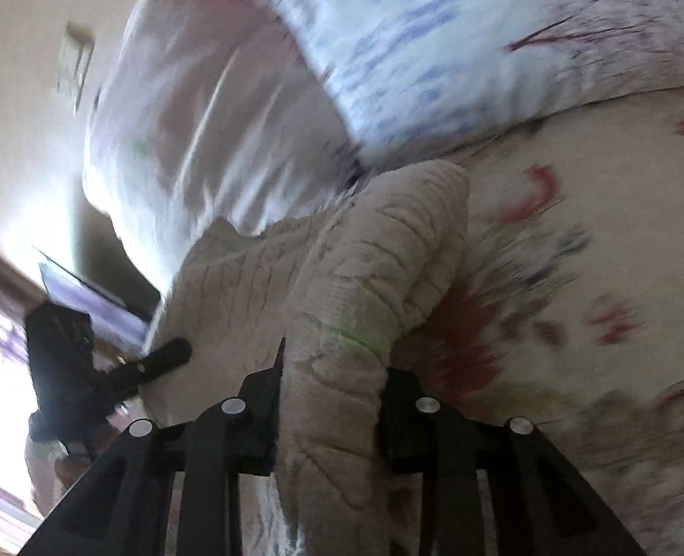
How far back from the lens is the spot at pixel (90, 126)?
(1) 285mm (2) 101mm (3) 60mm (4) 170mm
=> (1) 285mm
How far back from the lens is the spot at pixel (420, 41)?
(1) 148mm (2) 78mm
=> (1) 148mm
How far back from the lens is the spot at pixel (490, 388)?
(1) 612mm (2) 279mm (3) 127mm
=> (3) 127mm
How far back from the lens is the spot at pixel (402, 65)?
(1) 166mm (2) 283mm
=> (1) 166mm
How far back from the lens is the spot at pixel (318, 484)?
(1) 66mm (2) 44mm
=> (1) 66mm
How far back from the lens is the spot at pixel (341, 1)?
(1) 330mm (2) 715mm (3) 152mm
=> (3) 152mm
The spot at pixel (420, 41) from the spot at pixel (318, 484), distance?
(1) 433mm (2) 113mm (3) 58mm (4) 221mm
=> (4) 221mm
